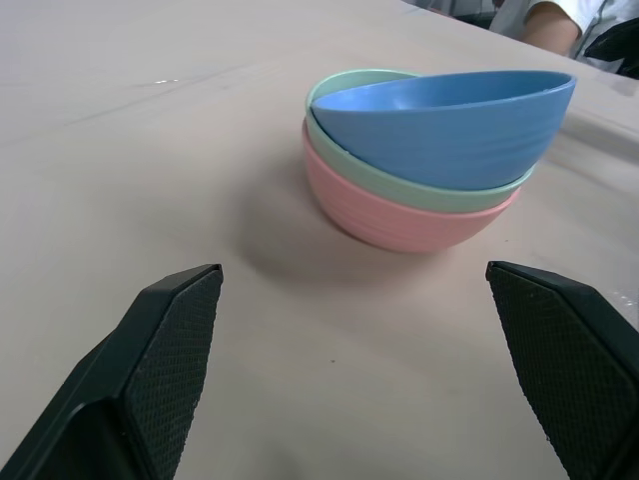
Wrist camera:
Camera-wise, the spot at pixel column 287, row 65 or the spot at pixel column 409, row 340, which is closer?
Answer: the spot at pixel column 409, row 340
Which lies at a shorter distance from the camera: the spot at pixel column 308, row 133 or the spot at pixel column 585, row 444?
Answer: the spot at pixel column 585, row 444
Find which of the spot at pixel column 628, row 343 and the spot at pixel column 387, row 289 lies farther from the camera.
Answer: the spot at pixel column 387, row 289
